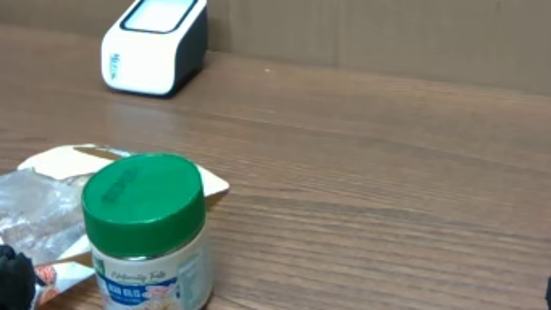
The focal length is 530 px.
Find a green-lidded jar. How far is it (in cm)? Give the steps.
Pixel: (146, 215)
Endpoints: (93, 252), (206, 233)
Size in the image = √((206 - 93)² + (252 - 233)²) = 115 px
Physical size ≈ 6.0 cm
Depth = focal length × physical size / size in the image = 530 × 6.0 / 115 = 27.7 cm
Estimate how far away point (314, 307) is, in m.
0.321
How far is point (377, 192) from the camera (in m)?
0.425
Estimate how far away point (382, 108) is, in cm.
55.8
